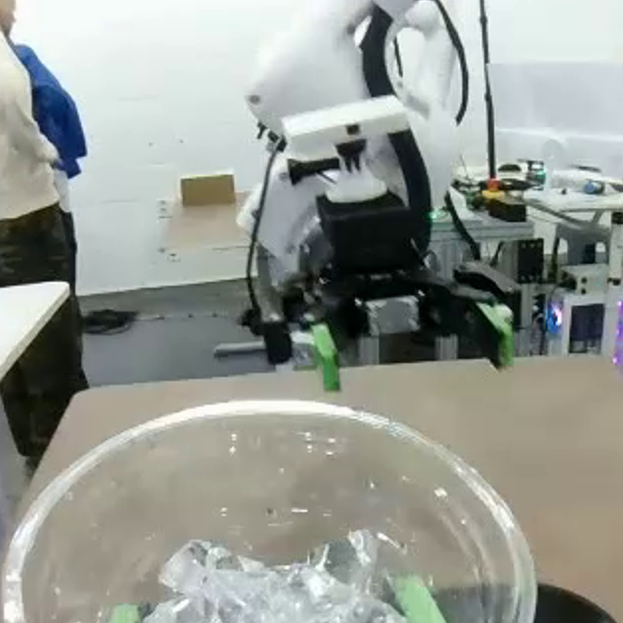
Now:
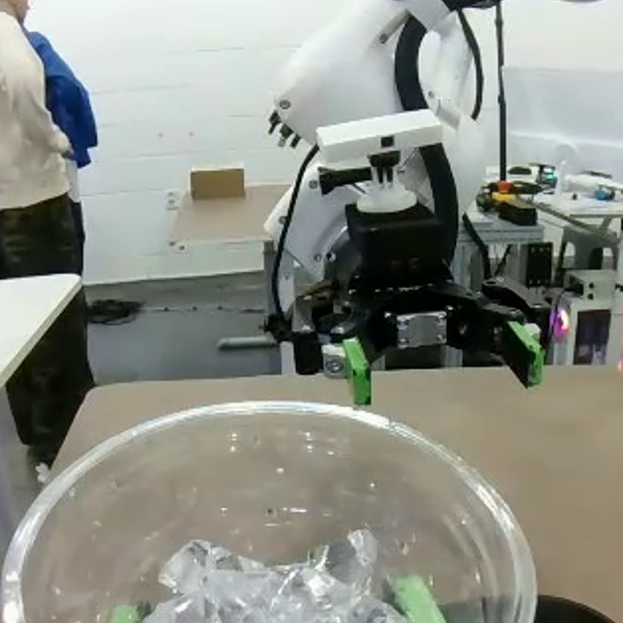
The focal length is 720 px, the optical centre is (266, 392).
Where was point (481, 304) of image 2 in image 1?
[450, 289]
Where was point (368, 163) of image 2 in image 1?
[335, 153]
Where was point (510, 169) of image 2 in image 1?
[500, 167]
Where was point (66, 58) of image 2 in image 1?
[53, 69]
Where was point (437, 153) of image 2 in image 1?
[408, 142]
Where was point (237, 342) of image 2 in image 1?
[233, 348]
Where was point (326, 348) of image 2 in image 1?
[295, 336]
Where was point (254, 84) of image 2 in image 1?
[242, 90]
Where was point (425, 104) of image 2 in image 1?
[392, 92]
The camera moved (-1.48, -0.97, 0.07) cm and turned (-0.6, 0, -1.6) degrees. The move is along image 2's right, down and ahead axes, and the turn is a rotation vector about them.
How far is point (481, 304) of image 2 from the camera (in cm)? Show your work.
Same point in image 1: (450, 289)
Lens distortion: too large to triangulate
Estimated depth ≈ 40.1 cm
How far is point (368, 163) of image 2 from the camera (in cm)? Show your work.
Same point in image 1: (335, 153)
Lens distortion: too large to triangulate
Estimated depth ≈ 44.4 cm
